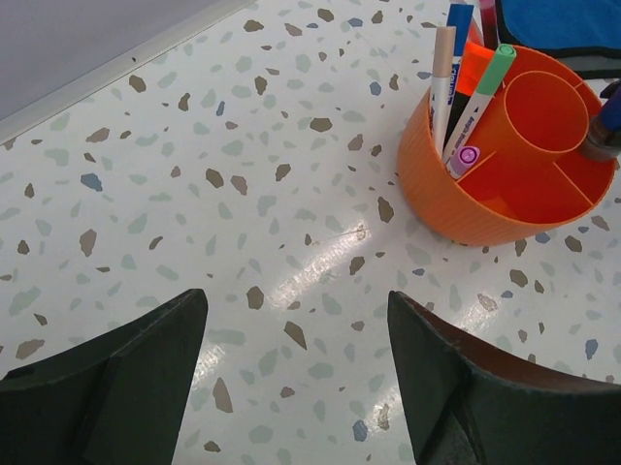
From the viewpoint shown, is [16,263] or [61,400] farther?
[16,263]

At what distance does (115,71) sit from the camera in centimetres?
35.8

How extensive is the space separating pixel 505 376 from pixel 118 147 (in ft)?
1.155

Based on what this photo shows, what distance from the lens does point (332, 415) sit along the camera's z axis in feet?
0.983

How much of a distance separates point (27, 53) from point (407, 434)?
0.452m

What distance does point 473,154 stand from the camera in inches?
10.14

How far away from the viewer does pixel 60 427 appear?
0.063m

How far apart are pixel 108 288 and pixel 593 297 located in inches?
16.99

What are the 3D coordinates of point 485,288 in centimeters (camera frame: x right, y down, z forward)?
(15.3, 4.8, 34.1)

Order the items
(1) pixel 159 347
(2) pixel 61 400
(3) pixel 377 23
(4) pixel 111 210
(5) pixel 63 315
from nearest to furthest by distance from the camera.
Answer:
(2) pixel 61 400 → (1) pixel 159 347 → (5) pixel 63 315 → (4) pixel 111 210 → (3) pixel 377 23

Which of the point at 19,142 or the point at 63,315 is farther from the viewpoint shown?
the point at 19,142

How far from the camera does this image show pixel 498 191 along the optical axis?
31.5 centimetres

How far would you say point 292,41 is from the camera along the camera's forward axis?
382 mm

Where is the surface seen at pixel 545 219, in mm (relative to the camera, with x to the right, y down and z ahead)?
(178, -13, 292)

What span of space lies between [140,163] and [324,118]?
17.3 cm

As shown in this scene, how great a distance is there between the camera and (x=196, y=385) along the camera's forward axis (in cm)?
29.3

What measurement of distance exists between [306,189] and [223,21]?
0.195 metres

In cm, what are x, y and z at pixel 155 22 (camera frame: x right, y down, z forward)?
(-15.9, -21.1, 37.0)

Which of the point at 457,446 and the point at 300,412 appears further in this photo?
the point at 300,412

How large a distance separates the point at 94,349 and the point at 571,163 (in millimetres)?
344

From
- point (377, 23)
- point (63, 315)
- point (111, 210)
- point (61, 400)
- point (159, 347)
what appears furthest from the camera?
point (377, 23)

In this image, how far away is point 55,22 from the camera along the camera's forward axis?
0.317 m

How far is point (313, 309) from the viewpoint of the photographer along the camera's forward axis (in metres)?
0.318

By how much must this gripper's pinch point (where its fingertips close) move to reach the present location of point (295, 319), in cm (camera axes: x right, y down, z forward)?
(-0.9, 4.5, 16.6)

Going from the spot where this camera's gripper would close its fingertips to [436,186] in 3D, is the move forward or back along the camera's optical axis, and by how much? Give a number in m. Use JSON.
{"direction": "forward", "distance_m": 0.121}

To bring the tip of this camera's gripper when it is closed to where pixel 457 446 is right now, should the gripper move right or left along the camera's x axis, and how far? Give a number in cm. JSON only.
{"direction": "right", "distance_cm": 3.8}

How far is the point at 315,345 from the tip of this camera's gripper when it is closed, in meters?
0.176
